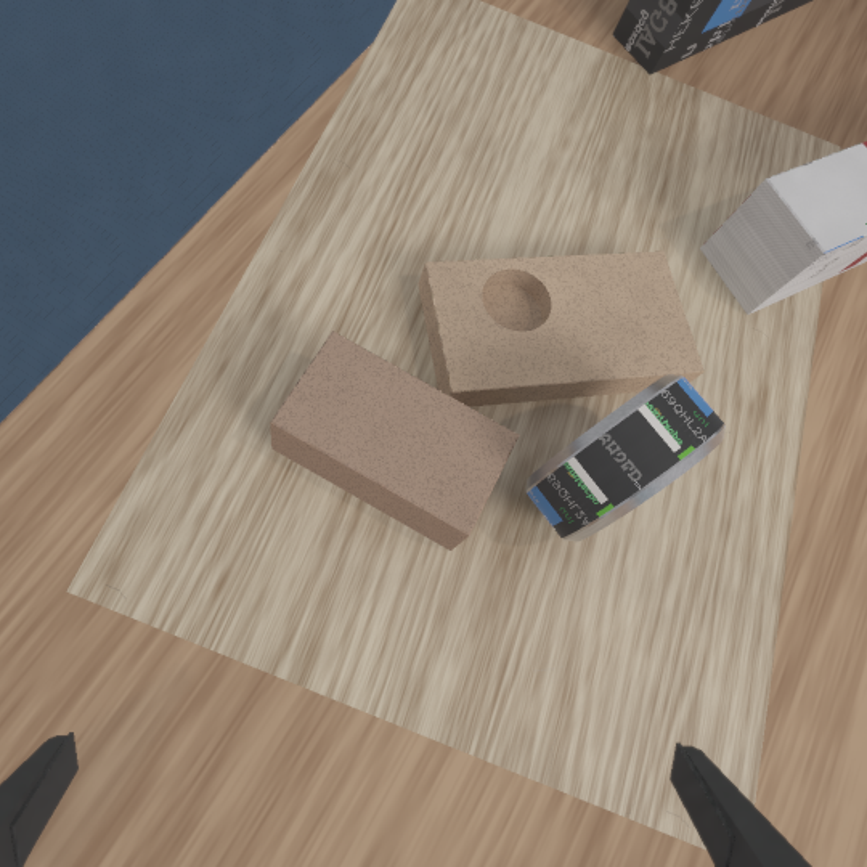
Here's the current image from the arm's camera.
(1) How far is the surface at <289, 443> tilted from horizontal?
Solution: around 90 degrees
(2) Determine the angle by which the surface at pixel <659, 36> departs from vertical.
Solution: around 0 degrees
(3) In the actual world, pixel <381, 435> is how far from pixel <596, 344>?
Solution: around 130 mm
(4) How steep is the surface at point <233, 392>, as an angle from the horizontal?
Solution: around 0 degrees
